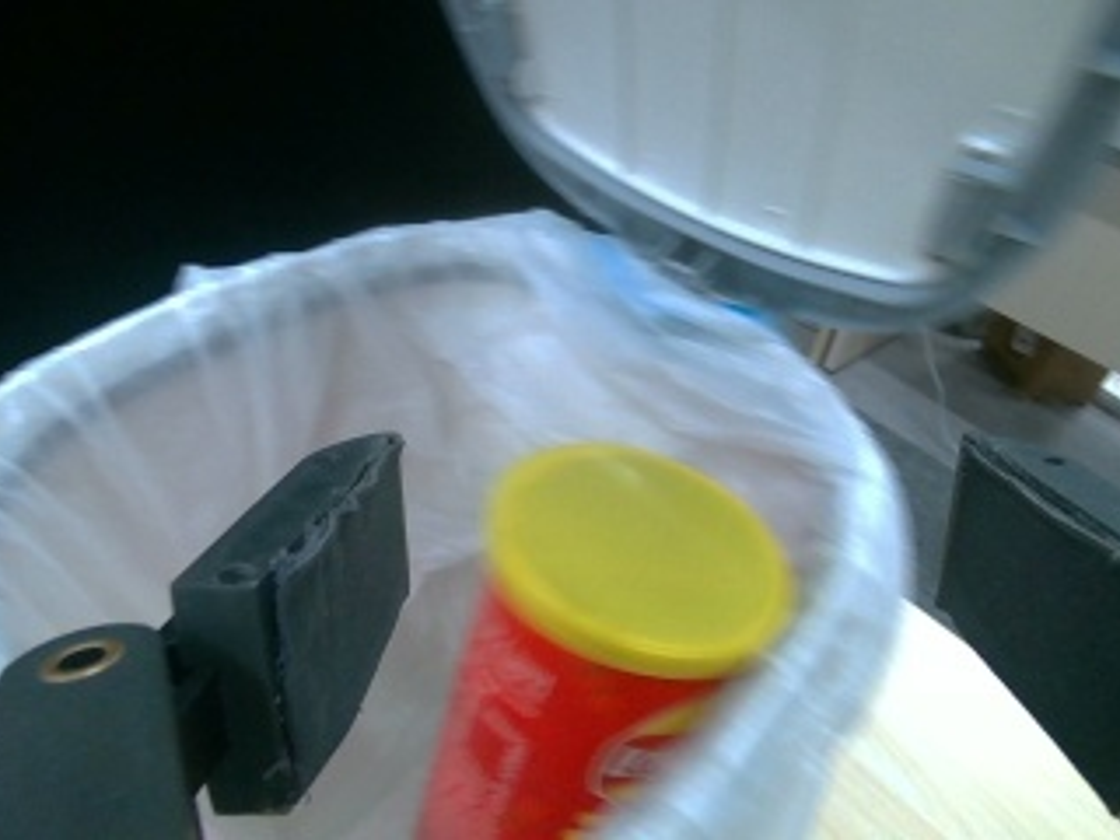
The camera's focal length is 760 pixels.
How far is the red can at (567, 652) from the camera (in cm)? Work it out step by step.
True span ≈ 5.4 cm
Edges: (473, 631), (716, 686)
Span in the image = √((716 − 473)² + (686 − 631)²) = 249 px
Distance from the camera = focal length × true span / span in the image = 760 × 5.4 / 249 = 16.5 cm
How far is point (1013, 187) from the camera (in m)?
0.179
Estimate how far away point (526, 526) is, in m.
0.168
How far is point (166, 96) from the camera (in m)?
0.791
